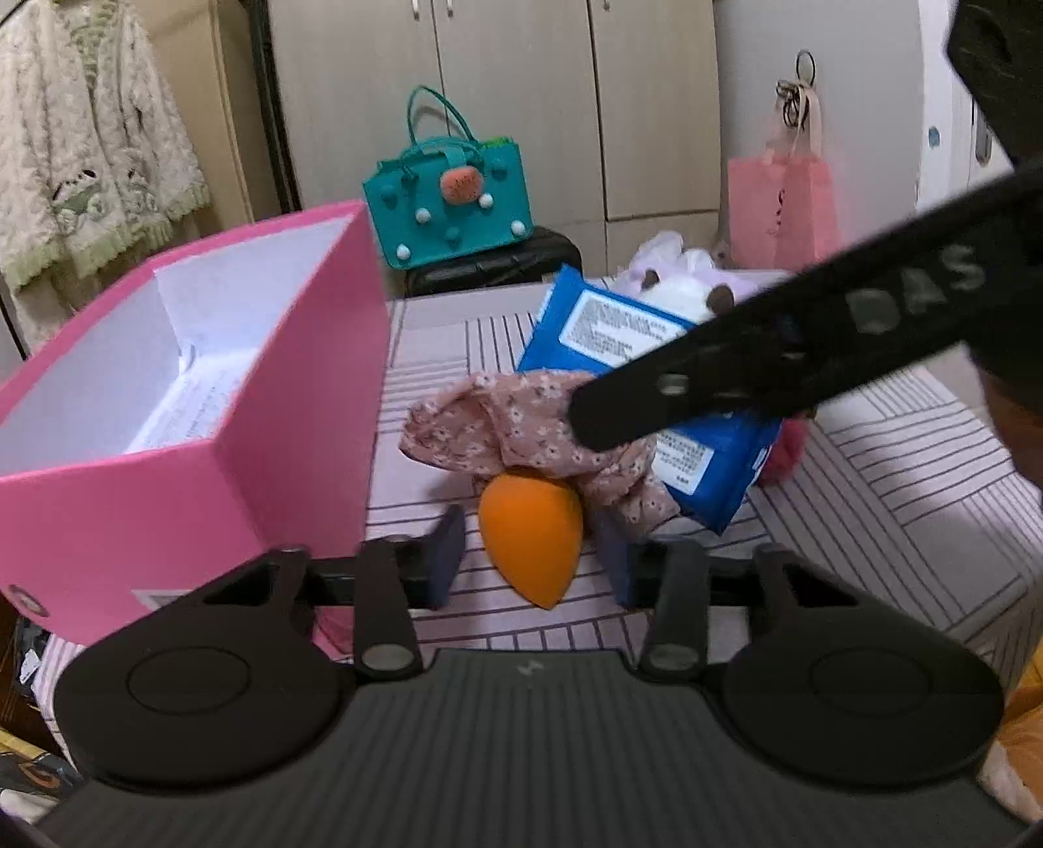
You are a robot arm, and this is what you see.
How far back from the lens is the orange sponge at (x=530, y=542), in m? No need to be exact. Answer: ~0.17 m.
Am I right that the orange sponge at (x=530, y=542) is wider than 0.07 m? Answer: No.
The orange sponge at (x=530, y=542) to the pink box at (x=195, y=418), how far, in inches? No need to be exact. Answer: ~11 in.
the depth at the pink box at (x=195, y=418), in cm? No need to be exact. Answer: ~30 cm.
